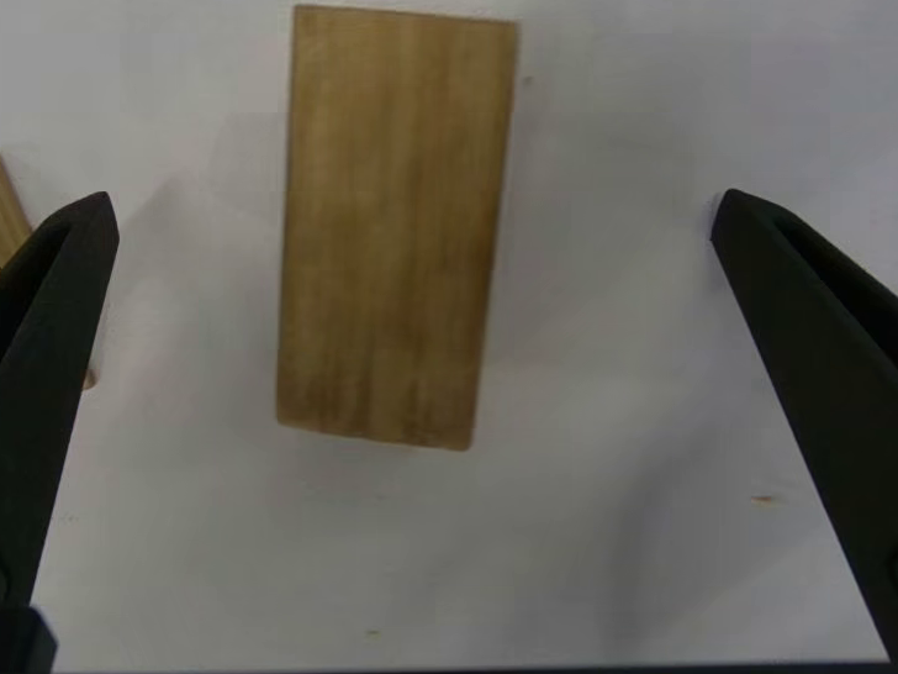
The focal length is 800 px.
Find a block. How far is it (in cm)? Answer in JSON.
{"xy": [402, 78], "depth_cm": 10.1}
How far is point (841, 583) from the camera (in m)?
0.142
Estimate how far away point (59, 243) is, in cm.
10.8
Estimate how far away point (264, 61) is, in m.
0.135
